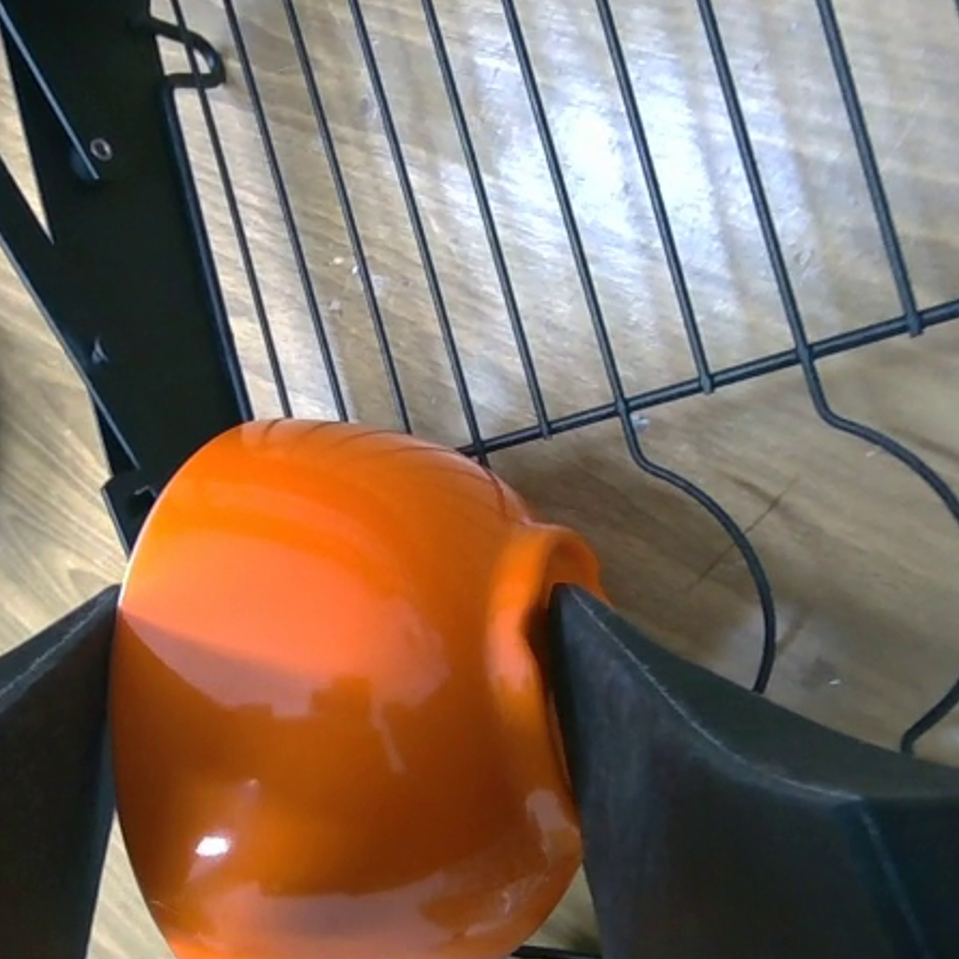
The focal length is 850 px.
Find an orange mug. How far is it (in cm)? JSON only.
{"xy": [353, 826], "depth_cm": 11.7}
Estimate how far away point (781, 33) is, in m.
0.17
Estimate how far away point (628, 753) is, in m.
0.10
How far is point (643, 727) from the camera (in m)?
0.10
